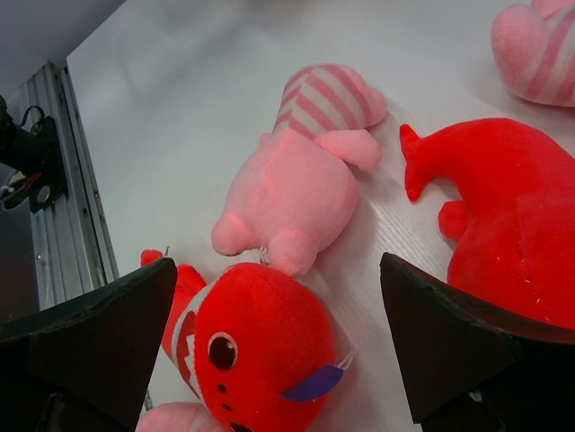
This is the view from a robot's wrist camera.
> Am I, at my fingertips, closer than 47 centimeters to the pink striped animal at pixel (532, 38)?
yes
